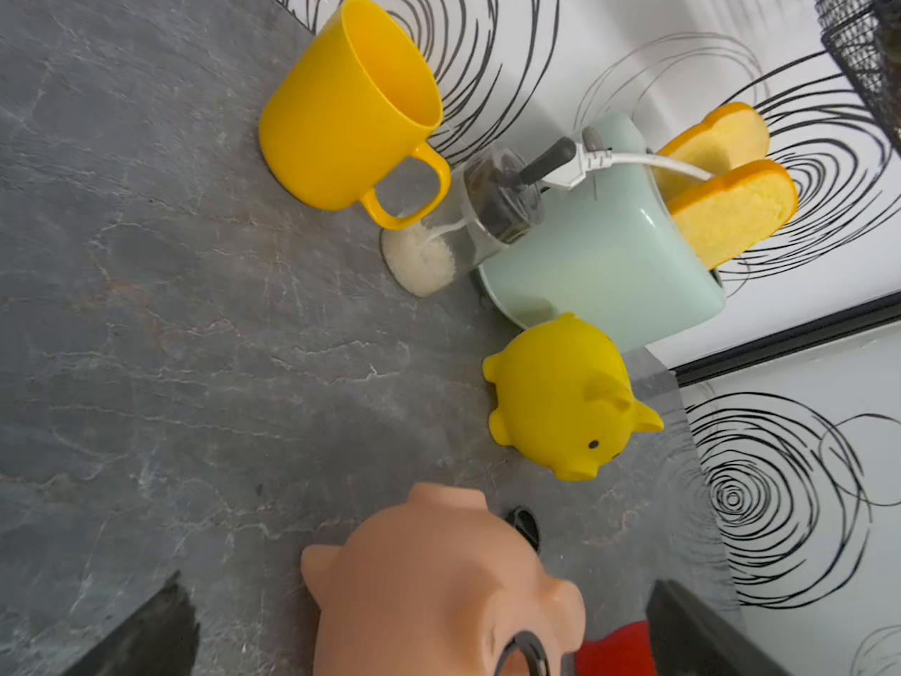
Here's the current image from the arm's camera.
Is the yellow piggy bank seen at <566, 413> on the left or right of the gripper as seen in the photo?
Measured against the claw, the yellow piggy bank seen at <566, 413> lies right.
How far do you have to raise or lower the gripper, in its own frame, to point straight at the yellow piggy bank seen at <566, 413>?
The up/down offset of the yellow piggy bank seen at <566, 413> from the tool axis, in gripper coordinates, is 11.7 cm down.
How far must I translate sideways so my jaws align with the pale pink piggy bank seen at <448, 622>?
The side-to-side move that centers the gripper on the pale pink piggy bank seen at <448, 622> is 1.0 cm right.
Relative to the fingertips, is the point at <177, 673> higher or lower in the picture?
In the picture, the point at <177, 673> appears lower than the fingertips.
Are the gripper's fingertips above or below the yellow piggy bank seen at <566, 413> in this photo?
In the photo, the gripper's fingertips are below the yellow piggy bank seen at <566, 413>.
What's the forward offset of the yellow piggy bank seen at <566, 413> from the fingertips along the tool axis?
Projected onto the approach axis, the distance from the fingertips to the yellow piggy bank seen at <566, 413> comes to 21.6 cm.
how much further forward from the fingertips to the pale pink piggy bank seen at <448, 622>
Looking down the gripper's axis, the fingertips are behind the pale pink piggy bank seen at <448, 622> by 4.2 cm.
